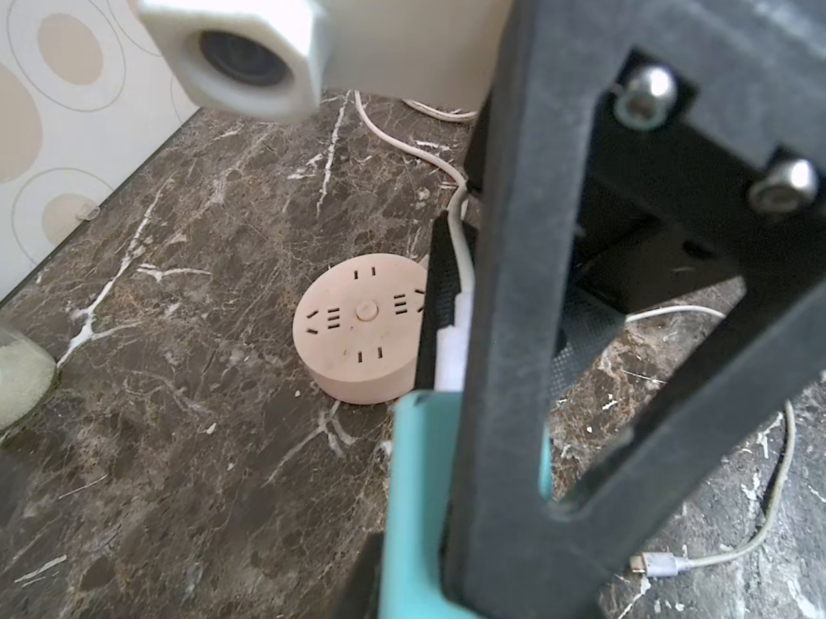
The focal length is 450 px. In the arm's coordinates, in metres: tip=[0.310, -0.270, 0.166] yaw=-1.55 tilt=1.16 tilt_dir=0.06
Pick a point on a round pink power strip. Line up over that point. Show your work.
Round pink power strip: at (359, 311)
Where the gripper would land: (464, 551)
Error right in the picture ≈ -0.083 m
Error up in the picture ≈ 0.163 m
Picture right, in the arm's axes = (cos(yaw), sin(yaw)) = (cos(-1.55), sin(-1.55)) = (0.021, -1.000)
Picture up, in the arm's axes = (-sin(yaw), cos(yaw)) = (1.000, 0.021)
Move = error right × picture right + error up × picture up = -0.083 × (0.021, -1.000) + 0.163 × (1.000, 0.021) = (0.161, 0.086) m
Target = tip + move = (0.310, -0.270) + (0.161, 0.086) = (0.471, -0.184) m
Length of the move = √(0.161² + 0.086²) = 0.183 m
Lined up already (within 0.02 m)? 0.183 ≥ 0.02, so no
